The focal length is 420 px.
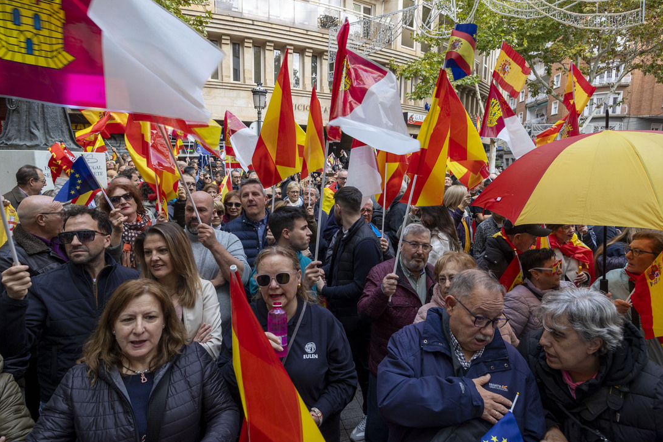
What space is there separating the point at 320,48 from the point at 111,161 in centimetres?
1616

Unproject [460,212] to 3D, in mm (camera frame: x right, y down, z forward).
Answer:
(1800, -116, 5877)

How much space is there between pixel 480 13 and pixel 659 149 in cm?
1246

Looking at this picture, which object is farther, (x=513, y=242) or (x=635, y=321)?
(x=513, y=242)

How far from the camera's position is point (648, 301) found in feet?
8.16

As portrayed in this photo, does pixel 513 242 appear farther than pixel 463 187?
No

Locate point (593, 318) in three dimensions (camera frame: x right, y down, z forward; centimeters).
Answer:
(122, 45, 196)

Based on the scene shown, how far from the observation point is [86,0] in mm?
1880

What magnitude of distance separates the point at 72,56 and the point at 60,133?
9.28 meters

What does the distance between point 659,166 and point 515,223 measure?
0.78m

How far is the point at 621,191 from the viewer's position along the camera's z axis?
7.16 feet

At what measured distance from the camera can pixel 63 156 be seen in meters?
6.65

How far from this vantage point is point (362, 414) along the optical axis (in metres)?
4.11

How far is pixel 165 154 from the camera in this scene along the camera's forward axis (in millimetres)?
5058

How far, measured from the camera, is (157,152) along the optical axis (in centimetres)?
491

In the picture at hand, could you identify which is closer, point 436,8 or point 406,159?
point 406,159

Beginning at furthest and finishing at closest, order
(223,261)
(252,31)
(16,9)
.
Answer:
(252,31) → (223,261) → (16,9)

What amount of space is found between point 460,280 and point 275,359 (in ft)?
3.26

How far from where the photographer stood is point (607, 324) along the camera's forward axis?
6.44 feet

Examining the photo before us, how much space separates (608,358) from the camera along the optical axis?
78.4 inches

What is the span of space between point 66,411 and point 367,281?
206cm

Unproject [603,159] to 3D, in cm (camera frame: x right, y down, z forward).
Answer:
(149, -34, 231)

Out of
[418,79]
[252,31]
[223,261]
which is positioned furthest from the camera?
[418,79]
